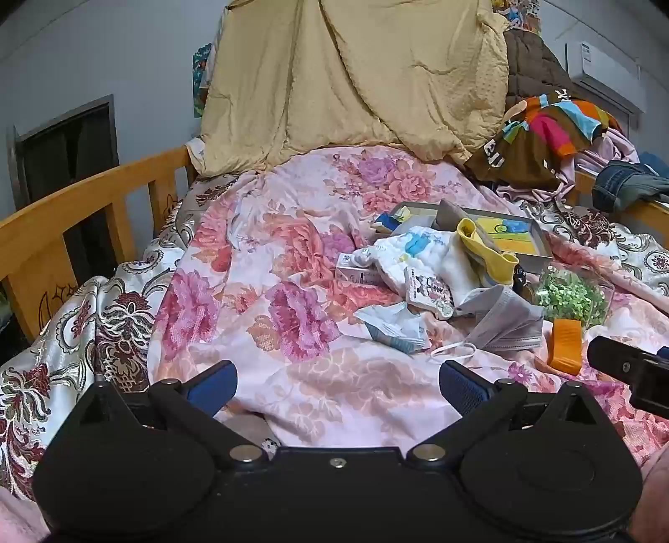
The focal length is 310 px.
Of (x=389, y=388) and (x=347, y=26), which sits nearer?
(x=389, y=388)

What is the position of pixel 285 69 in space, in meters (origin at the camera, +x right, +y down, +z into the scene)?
(-0.210, -0.866, 1.001)

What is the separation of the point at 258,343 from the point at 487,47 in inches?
47.97

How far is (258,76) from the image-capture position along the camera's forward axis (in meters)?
1.026

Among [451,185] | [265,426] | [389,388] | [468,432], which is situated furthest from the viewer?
[451,185]

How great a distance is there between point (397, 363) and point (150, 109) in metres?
1.614

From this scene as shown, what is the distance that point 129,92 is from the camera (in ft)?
3.515

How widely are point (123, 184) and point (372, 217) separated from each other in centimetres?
57.4

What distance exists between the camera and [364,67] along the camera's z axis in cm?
100.4

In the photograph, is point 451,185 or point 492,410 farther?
point 451,185

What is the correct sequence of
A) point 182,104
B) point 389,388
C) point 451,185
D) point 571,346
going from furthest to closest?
point 182,104, point 451,185, point 571,346, point 389,388

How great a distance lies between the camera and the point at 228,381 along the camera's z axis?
0.403ft

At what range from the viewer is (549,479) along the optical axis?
0.042 metres

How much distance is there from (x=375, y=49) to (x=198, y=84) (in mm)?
805

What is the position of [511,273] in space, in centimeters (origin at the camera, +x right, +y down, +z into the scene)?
(20.8, -1.8, 33.6)

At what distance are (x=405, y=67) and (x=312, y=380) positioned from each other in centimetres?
129.6

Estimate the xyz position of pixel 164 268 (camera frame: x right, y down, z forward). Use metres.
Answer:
(-0.223, -0.026, 0.358)

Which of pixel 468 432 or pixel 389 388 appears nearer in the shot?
pixel 468 432

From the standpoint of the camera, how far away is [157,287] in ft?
1.089

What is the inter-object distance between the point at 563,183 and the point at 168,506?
3.290ft

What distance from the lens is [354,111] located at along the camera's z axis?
0.986m

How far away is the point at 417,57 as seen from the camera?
1.024 meters

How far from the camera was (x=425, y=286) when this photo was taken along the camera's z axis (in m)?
0.376
